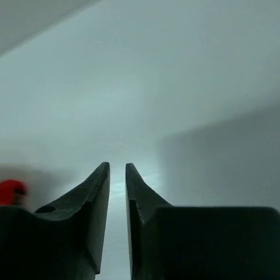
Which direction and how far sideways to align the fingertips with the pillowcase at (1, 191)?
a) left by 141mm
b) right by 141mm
a)
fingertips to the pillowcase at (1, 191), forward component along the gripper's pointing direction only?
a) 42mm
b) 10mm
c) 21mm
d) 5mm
a)
